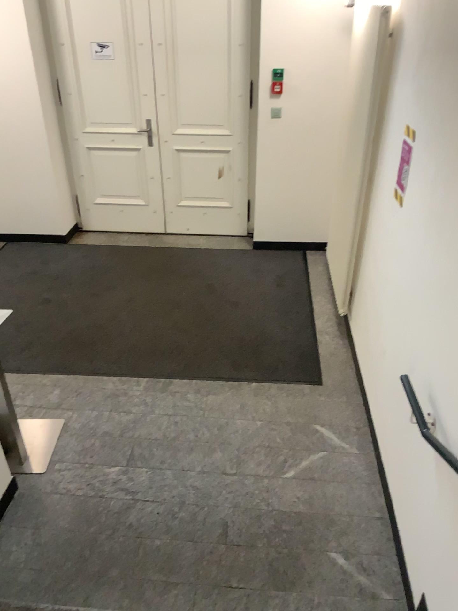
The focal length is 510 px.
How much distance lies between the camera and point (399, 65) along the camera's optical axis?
8.81 feet

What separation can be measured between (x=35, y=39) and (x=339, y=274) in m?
3.32

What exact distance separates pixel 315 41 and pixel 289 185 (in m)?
1.20

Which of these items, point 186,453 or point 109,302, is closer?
point 186,453

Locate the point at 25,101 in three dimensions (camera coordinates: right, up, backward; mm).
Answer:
(-1818, 1824, -4529)

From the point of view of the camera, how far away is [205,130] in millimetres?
4763

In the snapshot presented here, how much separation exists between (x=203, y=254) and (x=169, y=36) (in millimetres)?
1921

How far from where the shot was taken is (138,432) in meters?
2.98

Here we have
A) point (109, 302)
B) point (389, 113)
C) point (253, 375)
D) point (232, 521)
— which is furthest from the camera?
point (109, 302)

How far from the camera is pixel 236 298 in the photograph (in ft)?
13.8

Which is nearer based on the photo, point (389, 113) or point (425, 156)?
point (425, 156)

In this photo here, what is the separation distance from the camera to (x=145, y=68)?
451 cm

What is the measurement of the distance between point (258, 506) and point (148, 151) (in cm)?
351

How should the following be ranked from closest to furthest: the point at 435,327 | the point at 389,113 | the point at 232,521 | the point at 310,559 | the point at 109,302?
the point at 435,327 → the point at 310,559 → the point at 232,521 → the point at 389,113 → the point at 109,302

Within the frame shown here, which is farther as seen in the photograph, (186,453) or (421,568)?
(186,453)

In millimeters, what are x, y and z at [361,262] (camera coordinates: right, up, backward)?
(899, 295, -3458)

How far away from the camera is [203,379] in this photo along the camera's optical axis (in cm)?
337

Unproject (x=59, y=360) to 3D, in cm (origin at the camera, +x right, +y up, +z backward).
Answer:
(-117, -38, -353)

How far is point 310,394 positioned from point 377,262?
3.04ft

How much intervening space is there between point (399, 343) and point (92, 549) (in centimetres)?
174

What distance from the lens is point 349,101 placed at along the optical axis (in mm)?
3790

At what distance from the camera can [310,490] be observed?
2638 mm

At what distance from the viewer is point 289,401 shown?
3197 millimetres
